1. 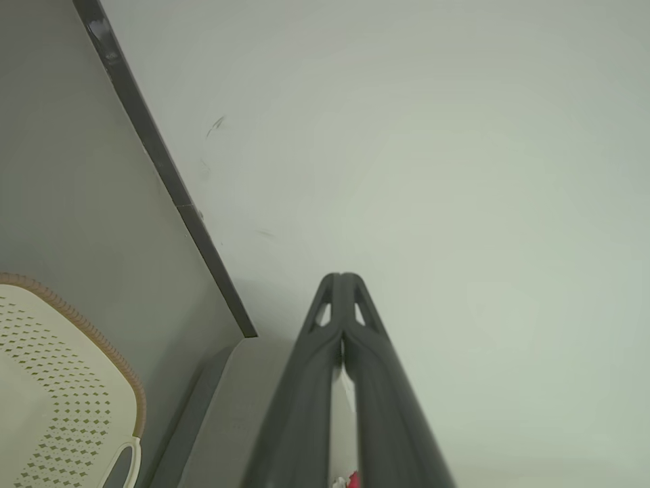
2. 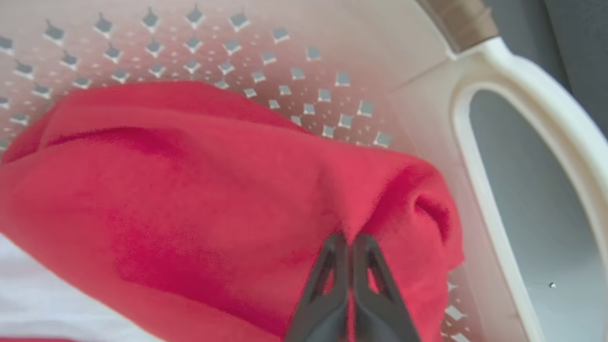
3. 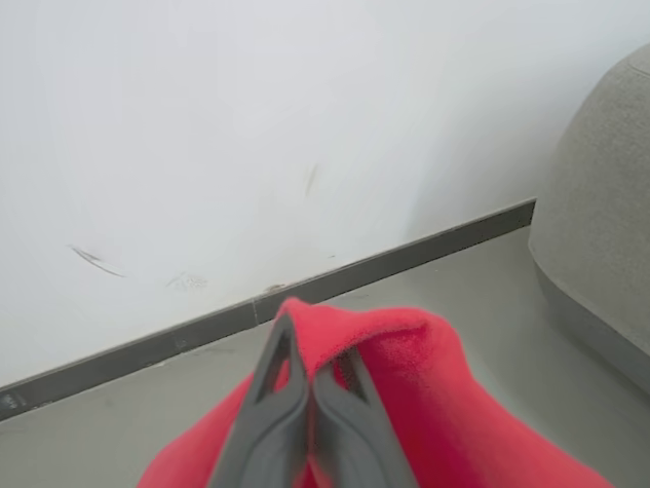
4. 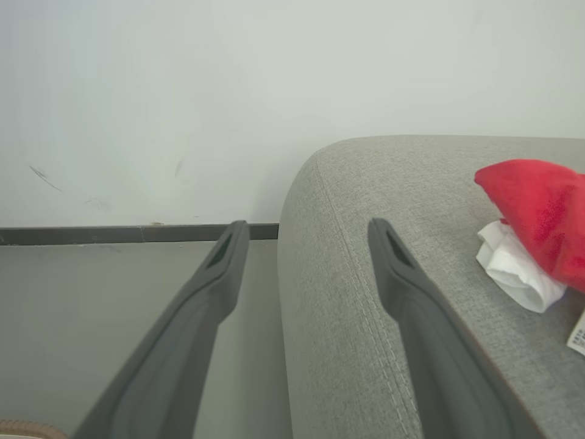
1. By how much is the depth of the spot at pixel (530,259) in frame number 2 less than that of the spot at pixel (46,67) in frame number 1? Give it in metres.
0.218
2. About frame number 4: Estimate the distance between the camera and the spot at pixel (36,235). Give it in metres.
0.691
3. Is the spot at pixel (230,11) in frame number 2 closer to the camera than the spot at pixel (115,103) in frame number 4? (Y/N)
Y
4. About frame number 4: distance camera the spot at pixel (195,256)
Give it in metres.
0.716
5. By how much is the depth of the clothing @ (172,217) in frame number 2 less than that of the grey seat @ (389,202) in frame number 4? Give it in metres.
0.124
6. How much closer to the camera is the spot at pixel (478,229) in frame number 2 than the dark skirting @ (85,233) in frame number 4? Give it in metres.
0.594
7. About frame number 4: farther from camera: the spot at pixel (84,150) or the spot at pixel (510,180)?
spot at pixel (84,150)
